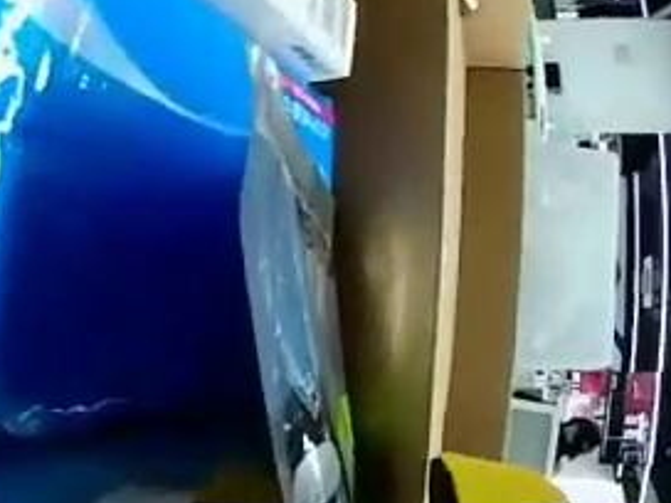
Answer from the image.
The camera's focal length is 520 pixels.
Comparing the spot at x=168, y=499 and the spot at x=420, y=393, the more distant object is the spot at x=420, y=393.
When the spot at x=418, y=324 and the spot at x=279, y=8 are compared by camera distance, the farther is the spot at x=418, y=324.
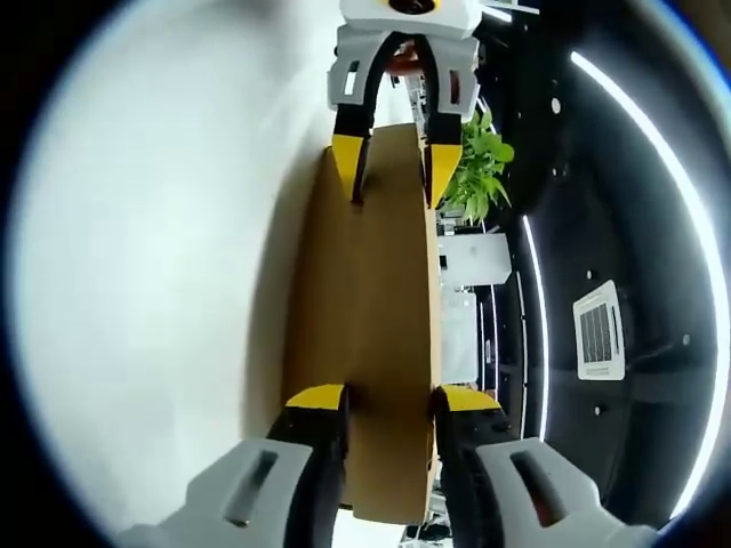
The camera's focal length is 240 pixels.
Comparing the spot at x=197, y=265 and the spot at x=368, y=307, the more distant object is the spot at x=368, y=307.
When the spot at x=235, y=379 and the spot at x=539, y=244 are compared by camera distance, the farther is the spot at x=539, y=244.
